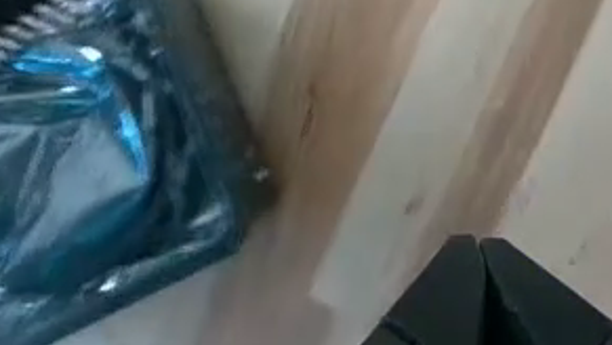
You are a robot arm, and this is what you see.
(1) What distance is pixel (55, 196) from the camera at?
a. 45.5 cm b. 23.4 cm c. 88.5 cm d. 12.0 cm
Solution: b. 23.4 cm
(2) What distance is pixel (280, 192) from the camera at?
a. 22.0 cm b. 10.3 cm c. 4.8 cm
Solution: a. 22.0 cm
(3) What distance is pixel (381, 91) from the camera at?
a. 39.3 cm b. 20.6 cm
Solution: b. 20.6 cm
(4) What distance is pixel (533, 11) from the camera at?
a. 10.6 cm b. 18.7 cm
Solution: b. 18.7 cm
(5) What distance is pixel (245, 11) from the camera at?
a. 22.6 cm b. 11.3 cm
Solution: a. 22.6 cm
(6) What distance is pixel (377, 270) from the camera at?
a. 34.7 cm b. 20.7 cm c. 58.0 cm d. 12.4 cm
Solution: b. 20.7 cm
